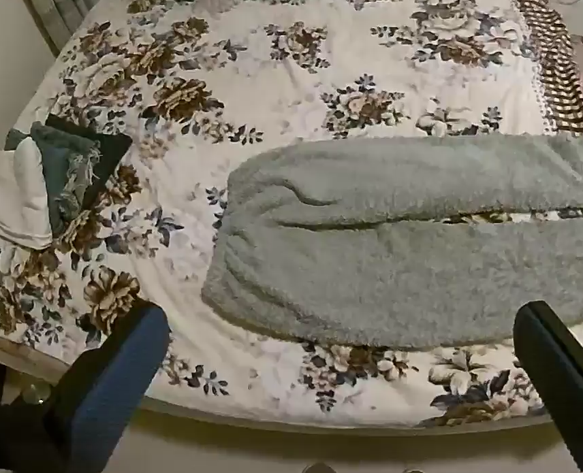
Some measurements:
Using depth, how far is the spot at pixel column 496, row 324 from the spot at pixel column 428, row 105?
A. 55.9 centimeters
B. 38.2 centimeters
A
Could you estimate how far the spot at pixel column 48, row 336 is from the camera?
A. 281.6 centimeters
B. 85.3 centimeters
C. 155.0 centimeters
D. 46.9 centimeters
B
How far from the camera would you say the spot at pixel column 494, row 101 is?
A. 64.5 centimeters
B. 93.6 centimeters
B
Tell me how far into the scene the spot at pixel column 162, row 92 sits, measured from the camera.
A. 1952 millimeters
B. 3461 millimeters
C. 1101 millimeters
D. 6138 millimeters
C
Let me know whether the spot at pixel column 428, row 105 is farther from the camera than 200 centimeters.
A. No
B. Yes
A
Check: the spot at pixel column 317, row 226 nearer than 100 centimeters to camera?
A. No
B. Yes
B
